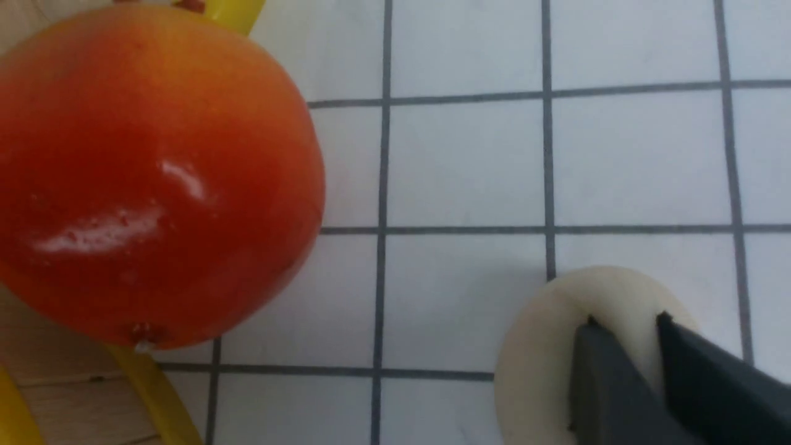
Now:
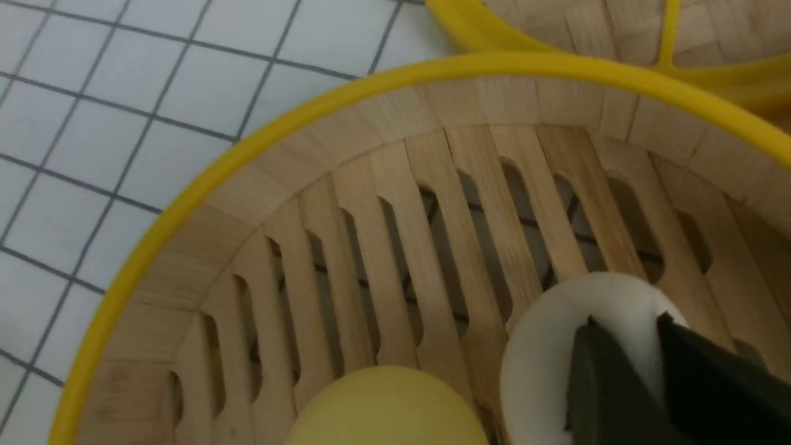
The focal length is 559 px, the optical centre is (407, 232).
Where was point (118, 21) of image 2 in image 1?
out of view
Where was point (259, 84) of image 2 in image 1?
out of view
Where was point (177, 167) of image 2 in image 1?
out of view
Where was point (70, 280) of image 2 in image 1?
out of view
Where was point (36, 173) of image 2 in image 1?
out of view
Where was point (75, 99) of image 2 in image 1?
out of view
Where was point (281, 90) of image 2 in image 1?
out of view
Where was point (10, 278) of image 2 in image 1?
out of view
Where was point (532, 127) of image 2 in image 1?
out of view
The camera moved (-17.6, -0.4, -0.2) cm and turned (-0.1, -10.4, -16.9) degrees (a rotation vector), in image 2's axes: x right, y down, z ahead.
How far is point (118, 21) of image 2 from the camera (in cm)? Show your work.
In image 1: out of view, so can't triangulate
Depth by eye ≈ 29.3 cm
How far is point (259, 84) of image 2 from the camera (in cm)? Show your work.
In image 1: out of view, so can't triangulate
Depth by eye ≈ 25.4 cm
